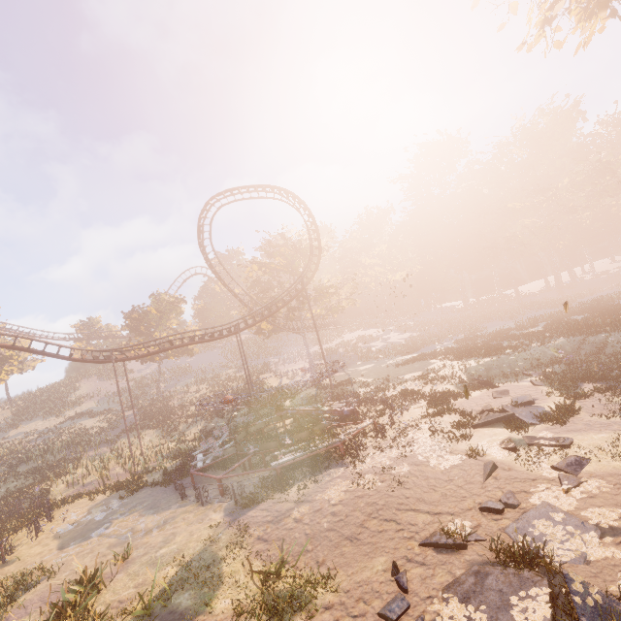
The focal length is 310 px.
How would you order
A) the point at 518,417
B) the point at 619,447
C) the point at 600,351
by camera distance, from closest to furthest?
the point at 619,447 → the point at 518,417 → the point at 600,351

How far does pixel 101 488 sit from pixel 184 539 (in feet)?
44.2

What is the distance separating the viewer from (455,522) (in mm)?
8859

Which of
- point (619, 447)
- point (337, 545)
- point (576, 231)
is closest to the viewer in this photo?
point (337, 545)

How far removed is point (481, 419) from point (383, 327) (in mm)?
52129

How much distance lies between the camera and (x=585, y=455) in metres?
10.4

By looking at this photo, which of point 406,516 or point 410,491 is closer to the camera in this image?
point 406,516

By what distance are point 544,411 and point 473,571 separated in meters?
10.6

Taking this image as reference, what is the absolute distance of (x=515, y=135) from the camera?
56.9m

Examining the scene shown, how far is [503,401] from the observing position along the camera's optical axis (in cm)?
1759

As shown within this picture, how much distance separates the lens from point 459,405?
19.0 metres

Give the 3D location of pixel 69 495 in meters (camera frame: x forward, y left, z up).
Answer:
(21.31, 16.55, -12.69)

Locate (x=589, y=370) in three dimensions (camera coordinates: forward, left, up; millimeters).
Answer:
(18406, -16537, -3537)

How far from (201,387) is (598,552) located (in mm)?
49311

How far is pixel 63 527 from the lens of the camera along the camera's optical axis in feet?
53.5

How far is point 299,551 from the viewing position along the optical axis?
9.31 m

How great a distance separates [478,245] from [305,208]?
47255 mm

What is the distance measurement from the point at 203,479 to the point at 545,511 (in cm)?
1684

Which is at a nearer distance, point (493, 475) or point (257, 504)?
point (493, 475)

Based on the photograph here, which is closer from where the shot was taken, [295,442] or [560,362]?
[295,442]

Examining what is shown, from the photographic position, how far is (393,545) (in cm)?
866

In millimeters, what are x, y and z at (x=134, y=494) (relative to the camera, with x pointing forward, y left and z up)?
(18516, 10502, -10965)

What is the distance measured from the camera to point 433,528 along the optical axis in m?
8.91
